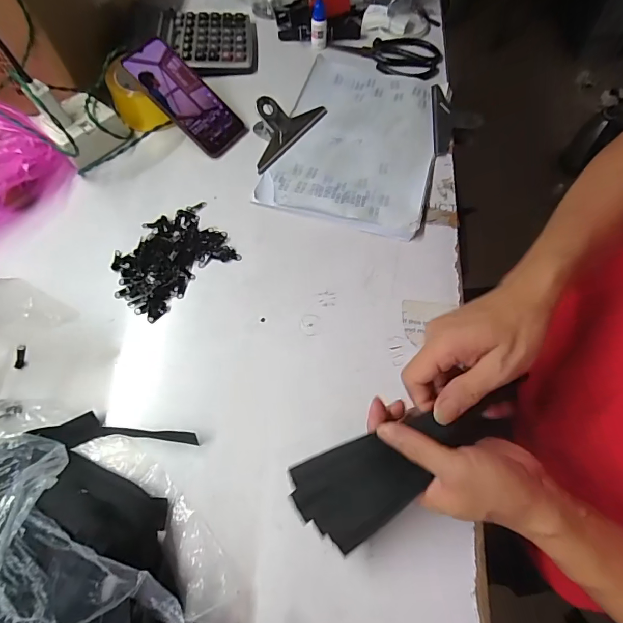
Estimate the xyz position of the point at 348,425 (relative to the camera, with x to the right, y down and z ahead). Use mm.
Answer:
(35, 109, 385)

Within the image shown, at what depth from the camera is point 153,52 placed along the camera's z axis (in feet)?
1.72

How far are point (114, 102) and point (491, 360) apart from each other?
0.60m

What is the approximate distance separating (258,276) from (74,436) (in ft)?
0.79

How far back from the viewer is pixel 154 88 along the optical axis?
0.52 metres

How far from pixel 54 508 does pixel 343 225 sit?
0.39 metres

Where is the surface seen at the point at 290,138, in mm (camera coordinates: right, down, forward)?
(-29, -237, 541)

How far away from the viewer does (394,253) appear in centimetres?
46.9

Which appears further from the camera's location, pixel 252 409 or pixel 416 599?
pixel 252 409

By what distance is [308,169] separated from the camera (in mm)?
524

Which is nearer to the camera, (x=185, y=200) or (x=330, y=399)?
(x=330, y=399)

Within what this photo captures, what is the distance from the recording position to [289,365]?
0.41m

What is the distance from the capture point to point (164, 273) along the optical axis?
17.98 inches

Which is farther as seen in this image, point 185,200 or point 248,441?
point 185,200

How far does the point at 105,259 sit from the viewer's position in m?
0.48

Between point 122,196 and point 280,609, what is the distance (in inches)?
19.42

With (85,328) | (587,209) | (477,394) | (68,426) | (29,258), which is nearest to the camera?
(477,394)

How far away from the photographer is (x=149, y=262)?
1.518 feet

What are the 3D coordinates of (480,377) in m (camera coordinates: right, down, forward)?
(0.125, 0.049, 0.299)

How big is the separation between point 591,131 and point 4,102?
178.4cm

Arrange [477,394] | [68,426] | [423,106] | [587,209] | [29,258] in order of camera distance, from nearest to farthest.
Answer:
[477,394], [587,209], [68,426], [29,258], [423,106]

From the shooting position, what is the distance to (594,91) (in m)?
1.83

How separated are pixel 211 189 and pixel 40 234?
221mm
